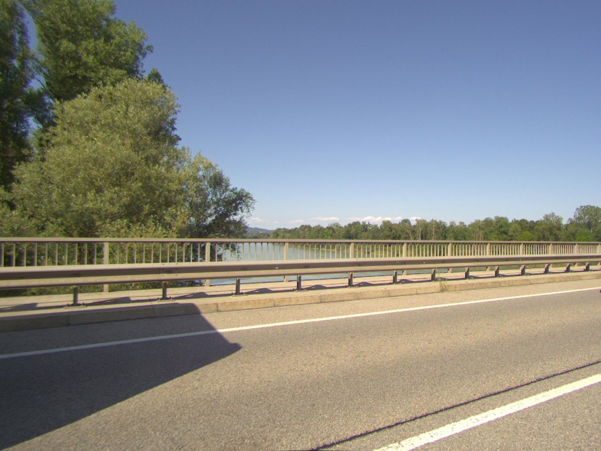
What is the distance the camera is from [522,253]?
10.9 metres

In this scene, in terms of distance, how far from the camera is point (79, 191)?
9.25m

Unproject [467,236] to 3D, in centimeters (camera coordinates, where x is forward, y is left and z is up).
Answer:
(1191, -550, -36)

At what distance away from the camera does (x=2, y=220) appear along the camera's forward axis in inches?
157

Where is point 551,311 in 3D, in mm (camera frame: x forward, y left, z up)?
(6676, -4696, -1540)

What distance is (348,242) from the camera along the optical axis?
989cm

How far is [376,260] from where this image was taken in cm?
846

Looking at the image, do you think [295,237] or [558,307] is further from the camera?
[295,237]

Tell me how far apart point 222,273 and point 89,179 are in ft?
16.2

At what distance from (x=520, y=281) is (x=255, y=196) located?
9091mm

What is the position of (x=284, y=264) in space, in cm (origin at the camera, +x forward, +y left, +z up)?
(740, 32, -75)

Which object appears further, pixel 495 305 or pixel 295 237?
pixel 295 237

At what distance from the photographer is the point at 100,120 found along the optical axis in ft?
34.2

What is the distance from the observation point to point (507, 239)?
12972mm

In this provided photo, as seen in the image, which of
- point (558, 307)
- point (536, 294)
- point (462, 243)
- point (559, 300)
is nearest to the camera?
point (558, 307)

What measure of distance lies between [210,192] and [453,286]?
333 inches

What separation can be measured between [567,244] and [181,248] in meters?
15.1

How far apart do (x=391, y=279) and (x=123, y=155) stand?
7.09 metres

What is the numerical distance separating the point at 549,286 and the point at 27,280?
11.3 metres

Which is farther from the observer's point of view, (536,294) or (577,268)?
(577,268)

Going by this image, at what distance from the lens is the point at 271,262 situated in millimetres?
7285

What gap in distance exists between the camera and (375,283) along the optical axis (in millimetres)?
8343

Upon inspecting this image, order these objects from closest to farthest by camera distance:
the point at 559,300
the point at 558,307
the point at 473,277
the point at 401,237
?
1. the point at 558,307
2. the point at 559,300
3. the point at 473,277
4. the point at 401,237
